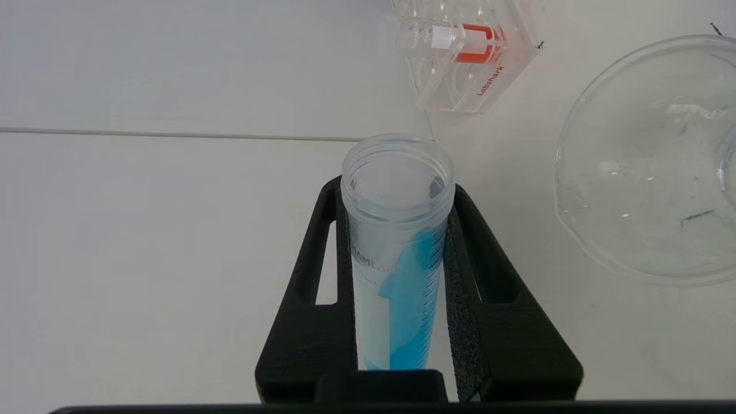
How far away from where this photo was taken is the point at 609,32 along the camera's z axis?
0.843 feet

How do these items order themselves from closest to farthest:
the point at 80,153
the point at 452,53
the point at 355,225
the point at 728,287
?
the point at 355,225 < the point at 728,287 < the point at 452,53 < the point at 80,153

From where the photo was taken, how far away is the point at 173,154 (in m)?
0.370

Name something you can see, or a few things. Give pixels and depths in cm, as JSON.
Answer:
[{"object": "blue-pigment test tube", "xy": [397, 253], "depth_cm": 11.1}]

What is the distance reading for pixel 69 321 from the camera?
292mm

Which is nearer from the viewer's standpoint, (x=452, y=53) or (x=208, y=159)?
(x=452, y=53)

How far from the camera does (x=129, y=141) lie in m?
0.363

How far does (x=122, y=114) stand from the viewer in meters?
0.370

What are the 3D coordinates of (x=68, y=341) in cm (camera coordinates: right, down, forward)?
(-23.2, 10.7, 28.8)

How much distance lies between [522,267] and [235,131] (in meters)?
0.324

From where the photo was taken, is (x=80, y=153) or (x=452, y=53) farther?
(x=80, y=153)

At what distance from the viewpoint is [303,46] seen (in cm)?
47.3

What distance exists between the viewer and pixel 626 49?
0.246 meters

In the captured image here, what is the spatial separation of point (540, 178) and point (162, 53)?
1.362 feet

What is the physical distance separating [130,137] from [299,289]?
364mm

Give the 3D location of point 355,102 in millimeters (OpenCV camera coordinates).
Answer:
(-11, -126, 460)

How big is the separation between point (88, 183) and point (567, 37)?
1.414ft

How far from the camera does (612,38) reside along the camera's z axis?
0.837ft
